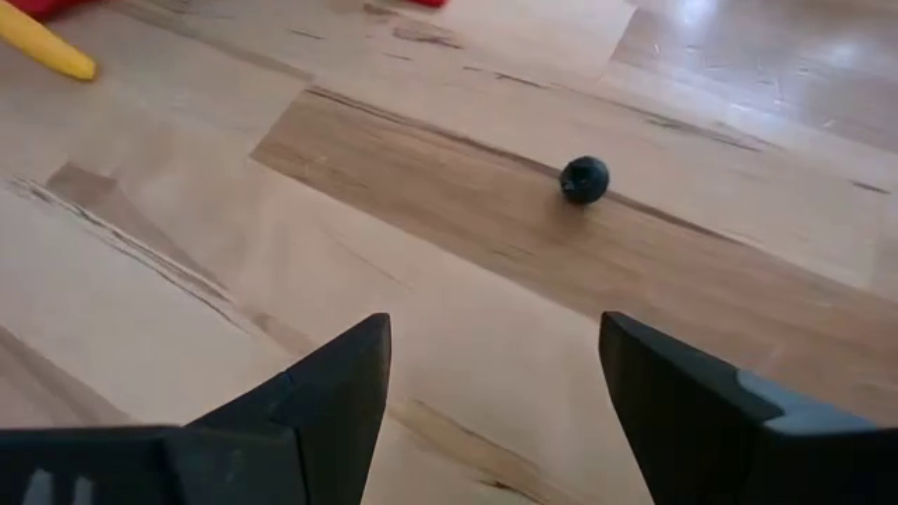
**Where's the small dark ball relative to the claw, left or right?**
right

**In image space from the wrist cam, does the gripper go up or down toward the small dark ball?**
up

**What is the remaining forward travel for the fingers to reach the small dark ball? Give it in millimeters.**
45 millimetres

